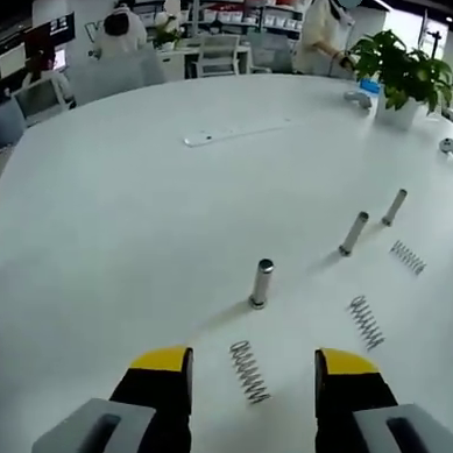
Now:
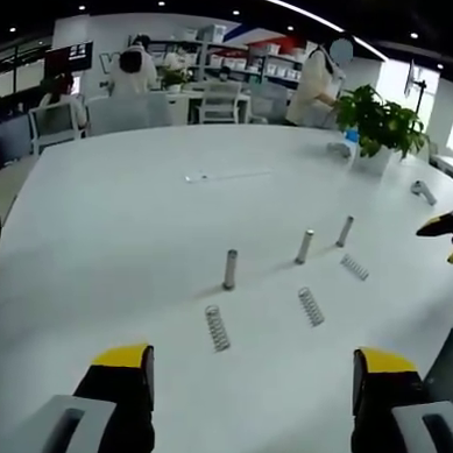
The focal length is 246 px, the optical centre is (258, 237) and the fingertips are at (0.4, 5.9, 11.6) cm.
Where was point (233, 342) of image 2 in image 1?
[271, 385]
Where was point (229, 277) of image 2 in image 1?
[260, 293]
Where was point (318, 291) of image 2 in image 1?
[372, 296]
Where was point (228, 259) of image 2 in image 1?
[260, 271]
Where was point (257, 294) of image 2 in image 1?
[297, 304]
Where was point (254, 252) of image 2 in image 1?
[287, 242]
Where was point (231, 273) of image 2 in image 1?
[262, 289]
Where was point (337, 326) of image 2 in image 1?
[396, 344]
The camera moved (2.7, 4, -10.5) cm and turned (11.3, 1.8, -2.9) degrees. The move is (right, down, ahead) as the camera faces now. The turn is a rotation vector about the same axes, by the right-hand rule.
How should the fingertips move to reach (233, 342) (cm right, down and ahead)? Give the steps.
In image 1: (271, 385)
Lens distortion: too large to triangulate
Estimated depth ≈ 25.0 cm
Right of the camera ≈ -2.8 cm
Down from the camera ≈ 11.4 cm
From the fingertips = (right, down, depth) − fingertips = (-2.8, 11.4, 25.0) − (0.4, 5.9, 11.6) = (-3.2, 5.5, 13.4) cm
If I closed now, would that point be between the fingertips? no
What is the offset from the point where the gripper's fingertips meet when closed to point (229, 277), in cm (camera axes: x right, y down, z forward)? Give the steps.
In image 1: (260, 293)
Lens distortion: small
Without the rotation = (260, 293) rotated by (-11.3, -1.8, 2.9) degrees = (248, 347)
Disparity in y = 347 − 277 = 70 px
Pixels from centre = 347 − 237 = 110 px
Depth = (focal length × move down − pixels from centre × move ahead) ÷ disparity = (246 × 4 − 110 × (-10.5)) ÷ 70 = (984 − (-1155)) ÷ 70 = 2139 ÷ 70 = 30.6 cm
Right of the camera = (x − centre x) × depth ÷ focal length = (229 − 258) × 30.6 ÷ 246 = -3.6 cm
Down from the camera = (y − centre y) × depth ÷ focal length = (277 − 237) × 30.6 ÷ 246 = 5.0 cm
From the fingertips = (right, down, depth) − fingertips = (-3.6, 5.0, 30.6) − (0.4, 5.9, 11.6) = (-4.0, -0.9, 19.0) cm
If I closed now, would that point be between the fingertips? no
